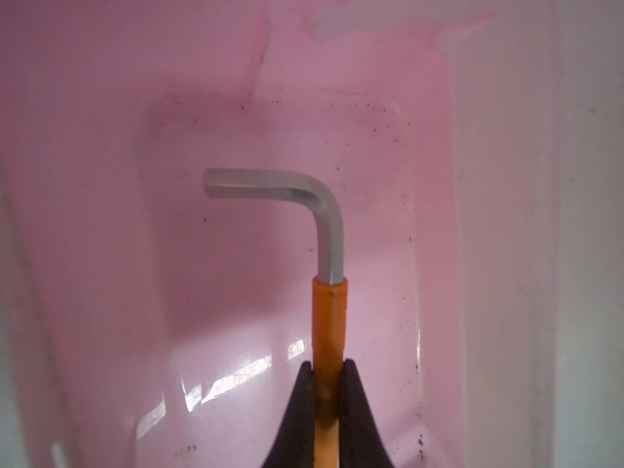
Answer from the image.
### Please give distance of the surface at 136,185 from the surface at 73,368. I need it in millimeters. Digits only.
71

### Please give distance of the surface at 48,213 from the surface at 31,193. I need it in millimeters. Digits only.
8

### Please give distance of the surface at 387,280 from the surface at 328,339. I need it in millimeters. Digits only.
78

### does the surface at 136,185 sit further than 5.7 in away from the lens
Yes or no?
No

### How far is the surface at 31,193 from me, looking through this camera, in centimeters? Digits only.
10

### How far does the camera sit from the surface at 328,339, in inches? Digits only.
3

